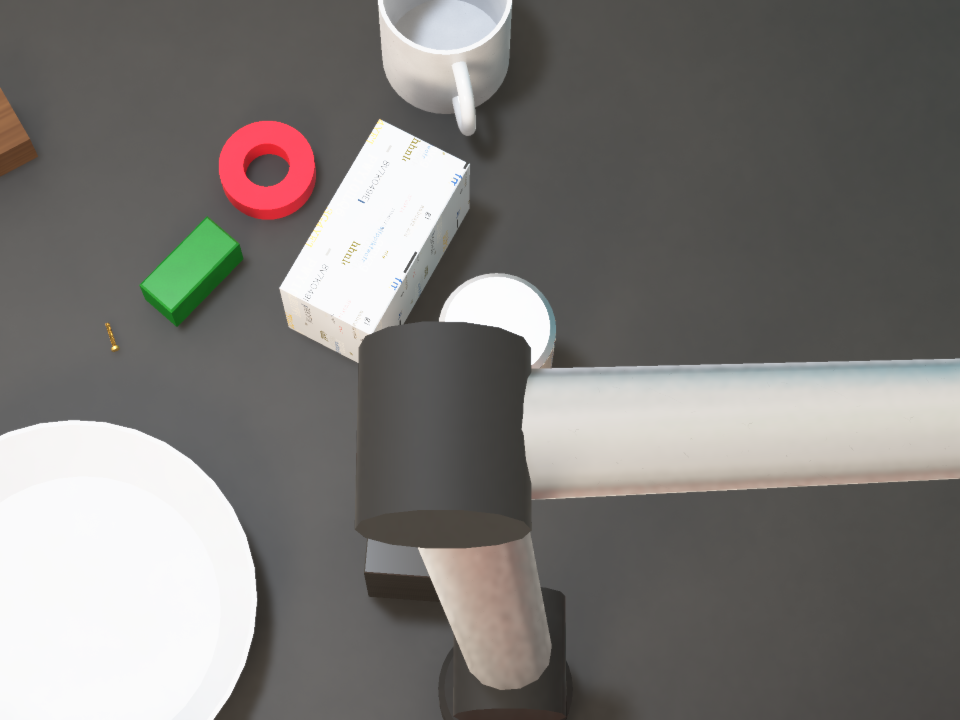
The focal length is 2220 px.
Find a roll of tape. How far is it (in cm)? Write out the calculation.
Location: (259, 145)
Edge pixels: (259, 122), (275, 218)
Size in the image = sqrt((275 - 259)^2 + (218 - 122)^2) = 97 px
Actual size: about 6.8 cm
Distance = focal length * actual size / size in the image = 2220 * 6.8 / 97 = 155.6 cm
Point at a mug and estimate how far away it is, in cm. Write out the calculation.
Location: (446, 70)
Edge pixels: (384, 68), (507, 68)
Size in the image = 507 - 384 = 123 px
Actual size: about 8.5 cm
Distance = focal length * actual size / size in the image = 2220 * 8.5 / 123 = 153.4 cm
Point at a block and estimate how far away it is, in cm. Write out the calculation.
Location: (191, 271)
Edge pixels: (156, 308), (227, 234)
Size in the image = sqrt((227 - 156)^2 + (308 - 234)^2) = 103 px
Actual size: about 6.9 cm
Distance = focal length * actual size / size in the image = 2220 * 6.9 / 103 = 148.7 cm
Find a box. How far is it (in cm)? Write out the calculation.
Location: (376, 241)
Edge pixels: (320, 342), (432, 146)
Size in the image = sqrt((432 - 320)^2 + (342 - 146)^2) = 226 px
Actual size: about 15.1 cm
Distance = focal length * actual size / size in the image = 2220 * 15.1 / 226 = 148.3 cm
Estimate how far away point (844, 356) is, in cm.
150.0
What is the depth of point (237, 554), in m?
1.42
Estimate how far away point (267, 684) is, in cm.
143.1
